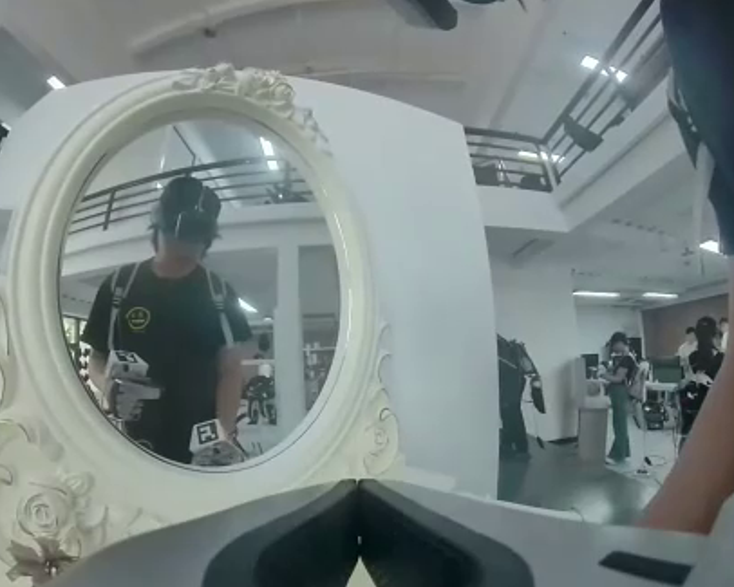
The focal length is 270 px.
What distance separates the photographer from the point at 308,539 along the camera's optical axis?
0.060 m

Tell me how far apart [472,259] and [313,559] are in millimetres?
1008

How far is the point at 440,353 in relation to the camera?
0.834m

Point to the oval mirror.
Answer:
[203, 271]

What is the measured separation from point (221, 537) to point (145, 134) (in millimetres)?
477

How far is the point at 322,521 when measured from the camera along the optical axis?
6.8cm

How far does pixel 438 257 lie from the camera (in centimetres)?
92.7

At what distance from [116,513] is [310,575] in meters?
0.309

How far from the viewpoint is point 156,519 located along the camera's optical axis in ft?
0.619

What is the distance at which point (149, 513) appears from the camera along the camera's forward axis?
186mm

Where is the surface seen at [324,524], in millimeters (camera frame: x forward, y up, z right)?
(69, -75, -13)

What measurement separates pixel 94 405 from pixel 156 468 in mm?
103

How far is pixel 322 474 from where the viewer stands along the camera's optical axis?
1.175 ft

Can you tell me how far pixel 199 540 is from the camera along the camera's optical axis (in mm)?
45

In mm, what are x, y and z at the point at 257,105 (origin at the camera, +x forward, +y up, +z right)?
(425, 335, -180)
